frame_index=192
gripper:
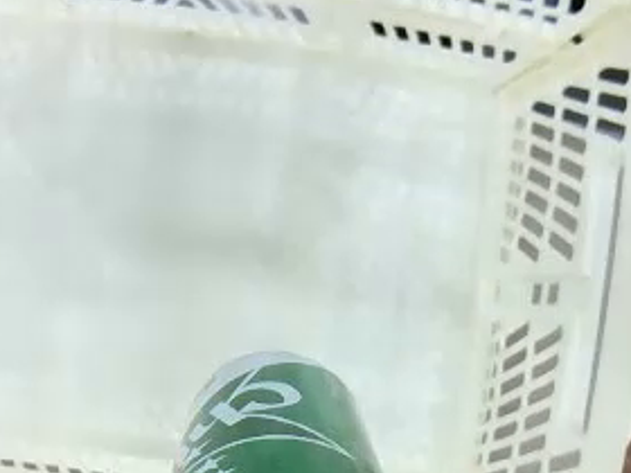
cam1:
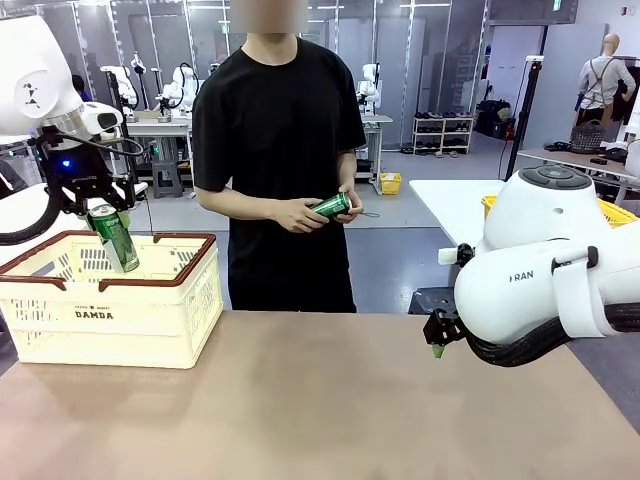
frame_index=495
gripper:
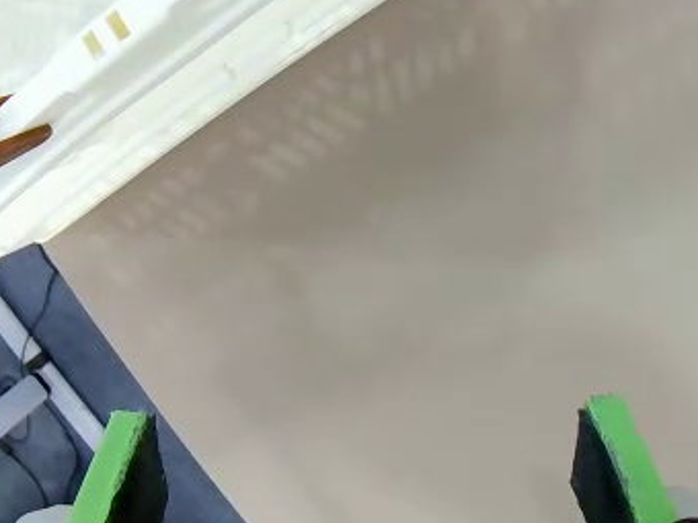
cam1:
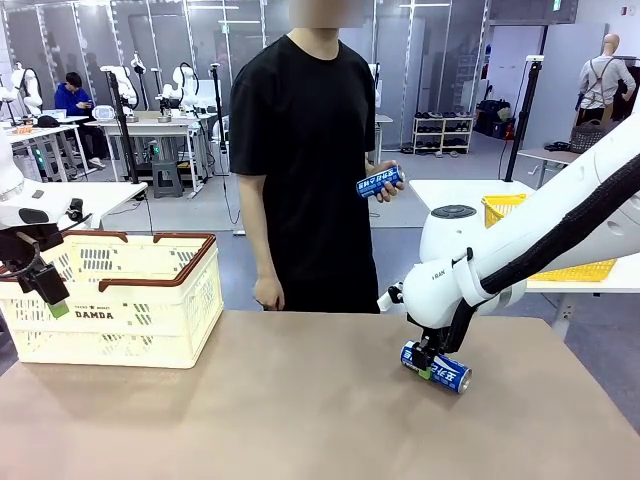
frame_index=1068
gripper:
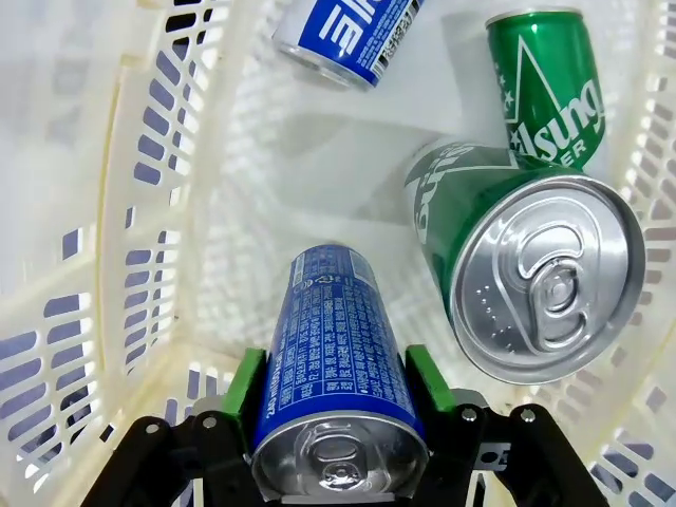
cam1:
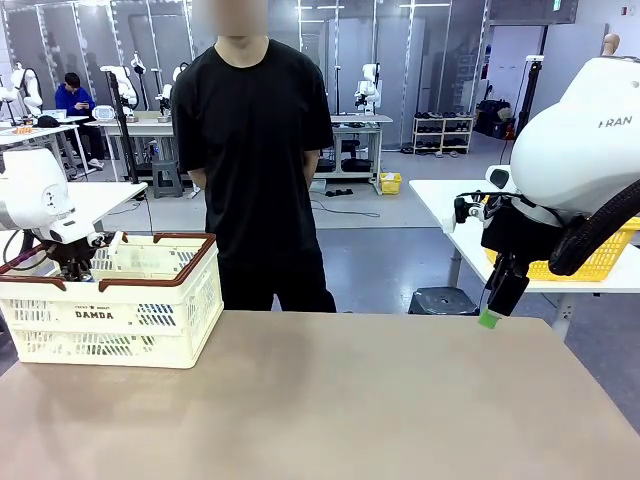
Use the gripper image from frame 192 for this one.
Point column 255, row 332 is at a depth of 43.8 cm.
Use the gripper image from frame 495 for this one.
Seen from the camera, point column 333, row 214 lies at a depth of 36.0 cm.
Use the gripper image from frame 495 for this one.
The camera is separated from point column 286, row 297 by 37.8 cm.
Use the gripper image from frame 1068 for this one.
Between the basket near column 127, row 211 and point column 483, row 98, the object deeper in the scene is point column 483, row 98.
